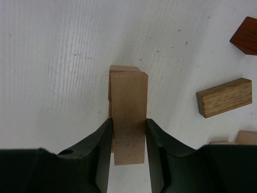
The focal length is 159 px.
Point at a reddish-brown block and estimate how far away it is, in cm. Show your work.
Location: (246, 36)
Opposite edges: (243, 21), (243, 52)
Size in pixels = 52 - 21 = 31 px
Real size ≈ 3.2 cm
Distance from the camera = focal length × real size / size in pixels = 159 × 3.2 / 31 = 16.4 cm
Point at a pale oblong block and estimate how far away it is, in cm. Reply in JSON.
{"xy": [128, 101], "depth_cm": 13.2}
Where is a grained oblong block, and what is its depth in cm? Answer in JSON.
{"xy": [224, 97], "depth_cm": 17.8}
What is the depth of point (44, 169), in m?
0.035
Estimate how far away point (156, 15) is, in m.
0.156
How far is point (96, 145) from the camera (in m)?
0.082
